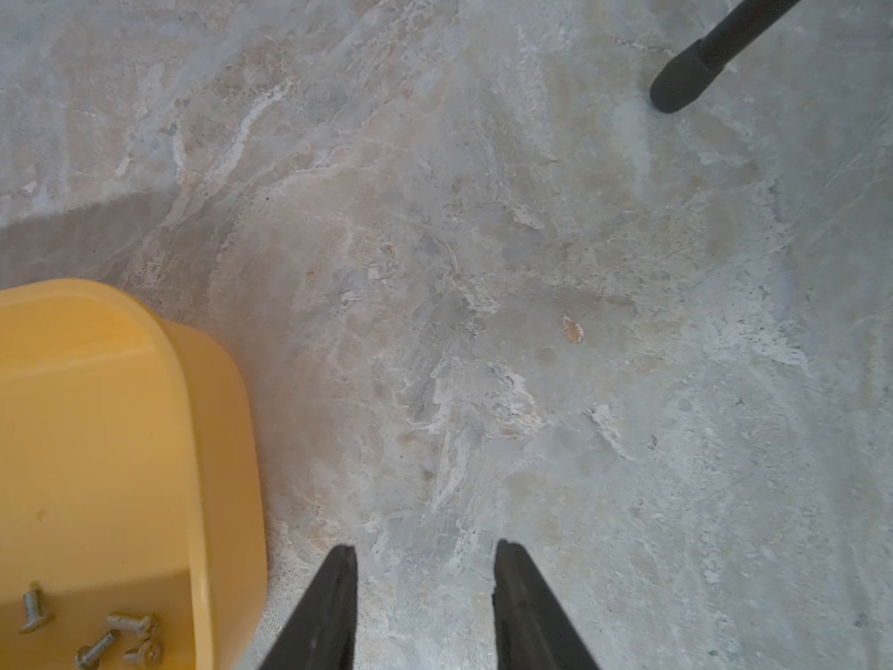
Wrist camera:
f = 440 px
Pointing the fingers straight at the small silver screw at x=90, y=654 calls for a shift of fifteen centimetres to the left and thirteen centimetres down.
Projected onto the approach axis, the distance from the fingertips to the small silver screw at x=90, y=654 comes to five centimetres.
